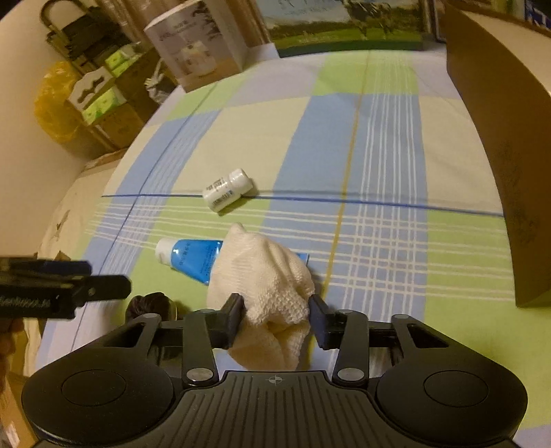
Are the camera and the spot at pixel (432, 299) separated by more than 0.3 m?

No

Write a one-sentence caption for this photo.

A black robotic gripper reaches around a crumpled, pale object on a striped surface.

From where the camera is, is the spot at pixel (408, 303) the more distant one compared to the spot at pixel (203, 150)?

No

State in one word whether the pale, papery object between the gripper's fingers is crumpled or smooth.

Crumpled

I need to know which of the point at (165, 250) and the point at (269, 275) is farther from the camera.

point at (165, 250)

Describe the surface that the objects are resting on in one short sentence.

The objects rest on a flat surface with blue, green and tan stripes.

